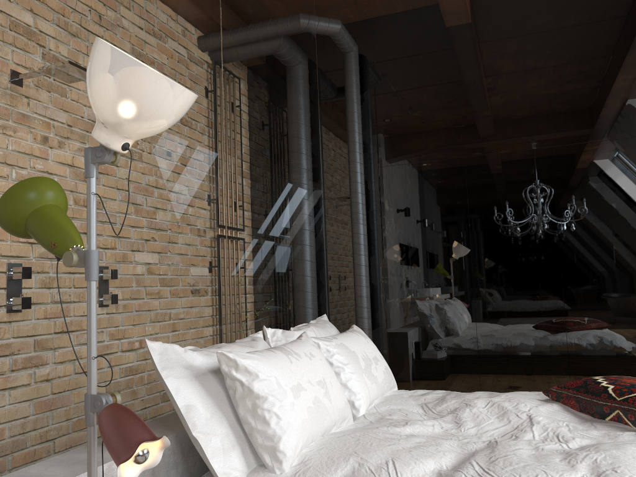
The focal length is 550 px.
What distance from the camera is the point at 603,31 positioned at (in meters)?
4.27

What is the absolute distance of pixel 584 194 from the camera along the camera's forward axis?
13.9ft

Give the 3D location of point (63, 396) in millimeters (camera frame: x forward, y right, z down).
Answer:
(1679, -777, 482)

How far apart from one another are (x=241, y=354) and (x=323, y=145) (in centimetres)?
347

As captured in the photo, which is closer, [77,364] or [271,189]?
[77,364]

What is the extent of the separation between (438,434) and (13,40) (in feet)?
6.48

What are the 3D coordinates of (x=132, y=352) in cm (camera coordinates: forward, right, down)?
(199, -67, 41)

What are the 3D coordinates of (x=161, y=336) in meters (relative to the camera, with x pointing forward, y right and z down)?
(2.15, -0.61, 0.38)

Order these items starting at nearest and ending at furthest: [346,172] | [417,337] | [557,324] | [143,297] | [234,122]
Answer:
[143,297], [234,122], [557,324], [417,337], [346,172]

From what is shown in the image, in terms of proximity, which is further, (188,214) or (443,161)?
(443,161)

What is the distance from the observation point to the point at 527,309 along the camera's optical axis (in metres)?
4.32

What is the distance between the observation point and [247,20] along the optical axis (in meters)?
3.06

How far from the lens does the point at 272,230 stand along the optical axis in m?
3.18

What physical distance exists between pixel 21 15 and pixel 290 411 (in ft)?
4.79

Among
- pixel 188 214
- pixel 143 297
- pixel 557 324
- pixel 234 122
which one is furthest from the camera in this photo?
pixel 557 324

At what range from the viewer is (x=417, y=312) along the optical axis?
4.62 meters

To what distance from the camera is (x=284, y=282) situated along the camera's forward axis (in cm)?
328

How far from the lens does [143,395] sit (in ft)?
6.64

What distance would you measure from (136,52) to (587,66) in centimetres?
359

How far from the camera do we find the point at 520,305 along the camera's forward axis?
14.2 ft

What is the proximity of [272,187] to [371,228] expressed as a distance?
1.77 metres

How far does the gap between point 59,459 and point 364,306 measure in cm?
314

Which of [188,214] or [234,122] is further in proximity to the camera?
[234,122]
